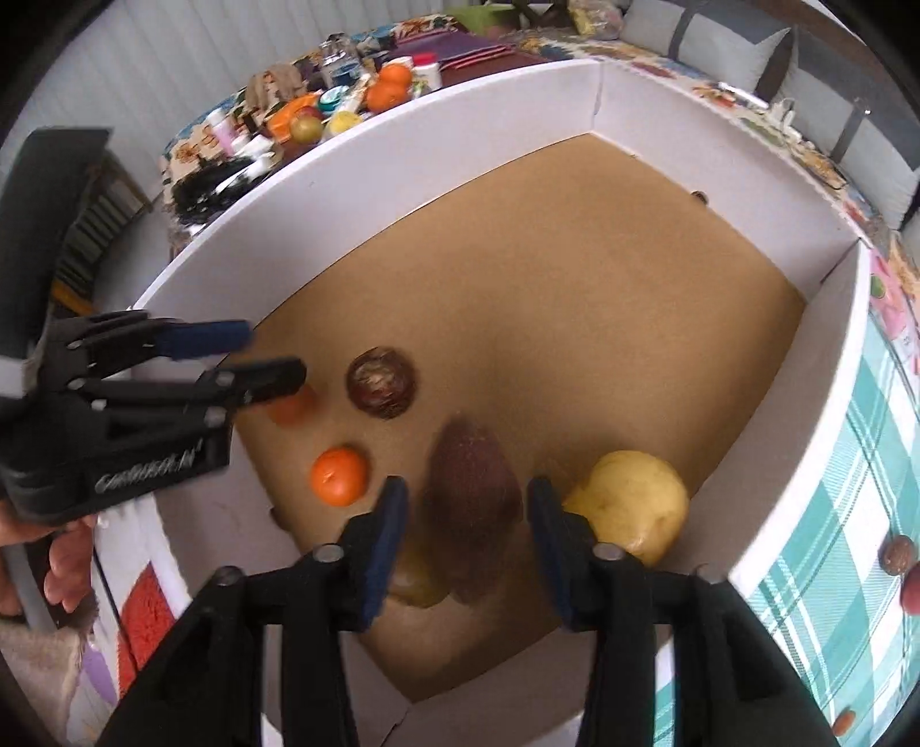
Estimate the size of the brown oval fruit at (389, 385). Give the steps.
Actual size: about 4.3 cm
Edge pixels: (349, 365), (414, 398)
Apparent size = sqrt((414 - 349)^2 + (398 - 365)^2) = 73 px
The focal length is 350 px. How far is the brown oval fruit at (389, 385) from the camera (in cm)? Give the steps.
Depth = focal length * actual size / apparent size = 350 * 4.3 / 73 = 20.6 cm
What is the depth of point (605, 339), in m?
0.212
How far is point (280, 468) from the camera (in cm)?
20.6
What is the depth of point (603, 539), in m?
0.123
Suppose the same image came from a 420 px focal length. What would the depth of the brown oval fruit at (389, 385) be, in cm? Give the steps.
Depth = focal length * actual size / apparent size = 420 * 4.3 / 73 = 24.7 cm
